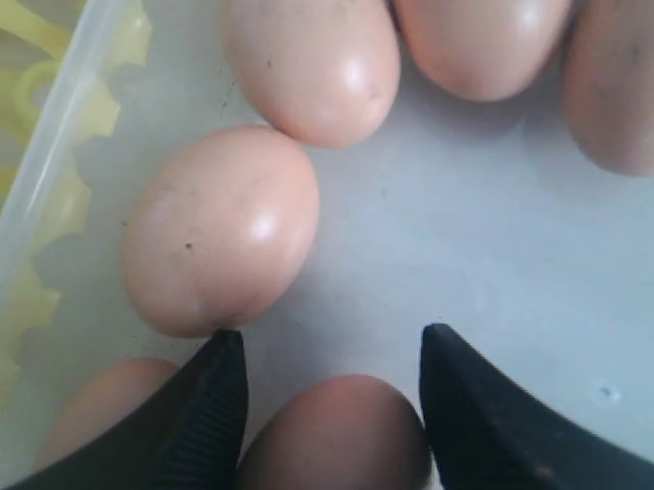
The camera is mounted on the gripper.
whats closer to the camera the spot at pixel (x=361, y=198) or the single egg seen at (x=337, y=434)
The single egg seen at (x=337, y=434), it seems.
What's the distance from my viewpoint to the spot at pixel (x=292, y=312)?
Around 14.8 cm.
Of the two, the spot at pixel (x=228, y=341) and the spot at pixel (x=408, y=378), which one is farther back?
It would be the spot at pixel (x=408, y=378).
I want to know how far the spot at pixel (x=81, y=275) is from the camera.
Roughly 15.7 cm.
Which has the lower depth value, the spot at pixel (x=401, y=187) or the spot at pixel (x=481, y=72)?
The spot at pixel (x=481, y=72) is nearer.
How far do you reckon the single egg seen at (x=337, y=434) is from the spot at pixel (x=408, y=378)?
Roughly 4.9 cm.
